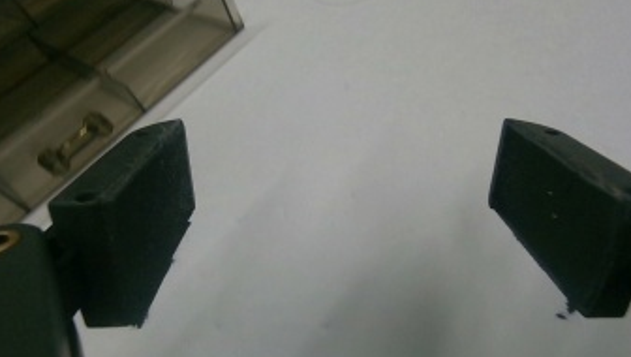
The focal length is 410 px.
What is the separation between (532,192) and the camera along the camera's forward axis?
0.090 meters

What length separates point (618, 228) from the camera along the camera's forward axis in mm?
68

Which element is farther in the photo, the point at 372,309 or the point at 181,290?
the point at 181,290

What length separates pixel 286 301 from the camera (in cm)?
13.5

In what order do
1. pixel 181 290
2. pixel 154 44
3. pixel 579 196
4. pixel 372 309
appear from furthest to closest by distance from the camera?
pixel 154 44
pixel 181 290
pixel 372 309
pixel 579 196

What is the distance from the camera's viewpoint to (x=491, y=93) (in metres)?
0.164

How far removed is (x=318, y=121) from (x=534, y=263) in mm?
101

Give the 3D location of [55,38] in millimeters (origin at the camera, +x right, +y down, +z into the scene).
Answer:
(-168, -91, 262)

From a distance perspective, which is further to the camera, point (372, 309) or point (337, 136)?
point (337, 136)

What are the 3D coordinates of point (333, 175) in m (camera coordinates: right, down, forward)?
(0.007, -0.001, 0.160)

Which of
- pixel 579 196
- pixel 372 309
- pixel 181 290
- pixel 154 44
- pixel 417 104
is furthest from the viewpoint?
pixel 154 44

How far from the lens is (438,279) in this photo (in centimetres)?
12.6

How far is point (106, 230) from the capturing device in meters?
0.070

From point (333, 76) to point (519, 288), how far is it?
0.123 meters

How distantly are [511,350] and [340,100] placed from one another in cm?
11.8

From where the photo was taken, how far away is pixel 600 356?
0.341 feet

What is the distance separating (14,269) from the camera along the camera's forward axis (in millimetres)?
61

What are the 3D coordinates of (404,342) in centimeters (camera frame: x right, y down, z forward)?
(2.6, 4.7, 11.8)

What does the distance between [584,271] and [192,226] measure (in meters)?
0.133

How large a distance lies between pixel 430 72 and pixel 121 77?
14.9 centimetres

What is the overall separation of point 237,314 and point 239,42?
160 millimetres

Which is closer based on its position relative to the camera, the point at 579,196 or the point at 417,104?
the point at 579,196

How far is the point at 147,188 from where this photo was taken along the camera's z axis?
0.272 ft
